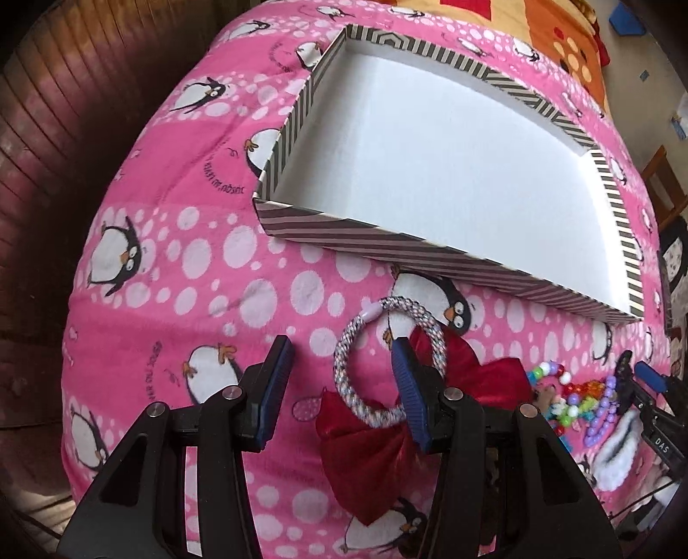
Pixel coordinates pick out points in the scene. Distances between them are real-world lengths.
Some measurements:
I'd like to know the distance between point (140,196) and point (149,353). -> around 9.9 centimeters
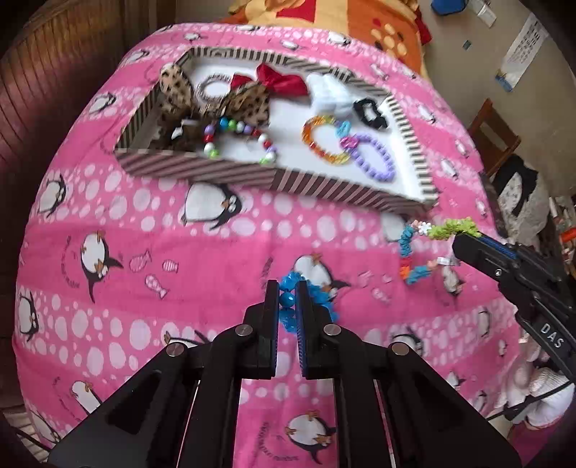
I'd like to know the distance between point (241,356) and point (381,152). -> around 27.7 centimeters
